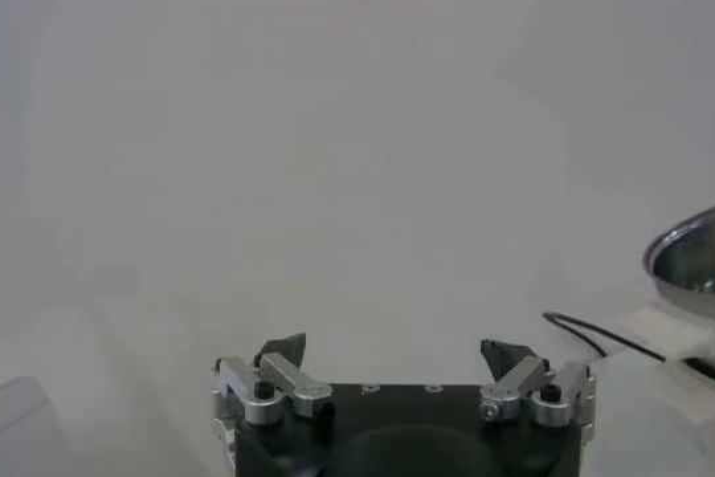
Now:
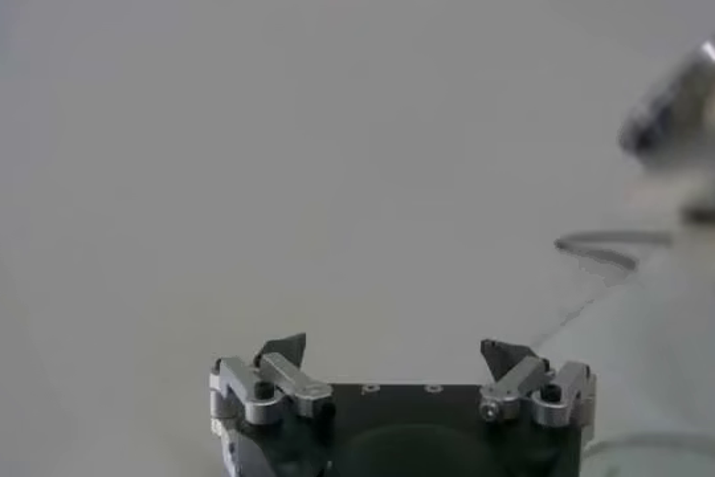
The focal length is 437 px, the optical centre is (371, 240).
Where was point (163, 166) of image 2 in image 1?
[199, 100]
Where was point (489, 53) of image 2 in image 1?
[550, 113]
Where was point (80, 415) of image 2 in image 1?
[32, 308]
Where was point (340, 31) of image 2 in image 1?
[419, 36]
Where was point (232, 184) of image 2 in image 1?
[260, 144]
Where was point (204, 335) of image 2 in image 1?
[181, 277]
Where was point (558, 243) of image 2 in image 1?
[545, 315]
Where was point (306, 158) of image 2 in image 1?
[341, 145]
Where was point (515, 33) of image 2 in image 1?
[582, 103]
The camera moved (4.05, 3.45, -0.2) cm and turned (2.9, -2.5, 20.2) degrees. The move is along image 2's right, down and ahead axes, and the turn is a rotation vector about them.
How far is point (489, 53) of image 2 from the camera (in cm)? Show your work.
In image 1: (550, 113)
Lens distortion: small
Without the rotation = (550, 113) rotated by (-2.9, 2.5, -20.2) degrees = (518, 77)
Shift in x = 518 - 489 = 29 px
Pixels from centre = 518 - 371 = 147 px
Depth = (focal length * move right - pixels from centre * move ahead) / shift = (437 * 4.05 - 147 * (-0.2)) / 29 = (1769.85 - (-29.4)) / 29 = 1799.25 / 29 = 62.0 cm
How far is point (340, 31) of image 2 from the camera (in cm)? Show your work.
In image 1: (419, 36)
Lens distortion: small
Without the rotation = (419, 36) rotated by (-2.9, 2.5, -20.2) degrees = (368, 54)
Shift in x = 368 - 340 = 28 px
Pixels from centre = 368 - 371 = -3 px
Depth = (focal length * move right - pixels from centre * move ahead) / shift = (437 * 4.05 - (-3) * (-0.2)) / 28 = (1769.85 - 0.6) / 28 = 1769.25 / 28 = 63.2 cm
